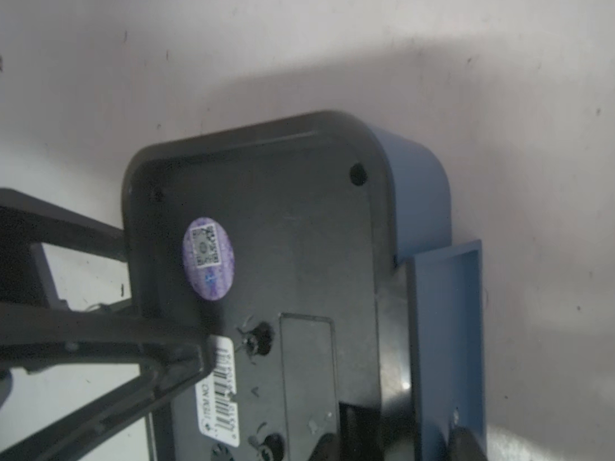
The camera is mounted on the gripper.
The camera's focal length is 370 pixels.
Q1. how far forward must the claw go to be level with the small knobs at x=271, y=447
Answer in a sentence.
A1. The approach depth from the fingertips to the small knobs at x=271, y=447 is about 0.6 cm.

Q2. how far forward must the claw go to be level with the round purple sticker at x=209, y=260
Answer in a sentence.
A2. The approach depth from the fingertips to the round purple sticker at x=209, y=260 is about 3.5 cm.

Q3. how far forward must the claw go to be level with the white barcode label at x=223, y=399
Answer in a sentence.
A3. The approach depth from the fingertips to the white barcode label at x=223, y=399 is about 1.9 cm.

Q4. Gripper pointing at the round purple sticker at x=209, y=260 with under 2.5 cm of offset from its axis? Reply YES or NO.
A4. NO

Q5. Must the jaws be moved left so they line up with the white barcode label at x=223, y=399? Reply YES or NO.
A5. YES

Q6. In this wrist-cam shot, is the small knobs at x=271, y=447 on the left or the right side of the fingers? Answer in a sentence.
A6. Horizontally, the small knobs at x=271, y=447 is offset from the gripper to the left.

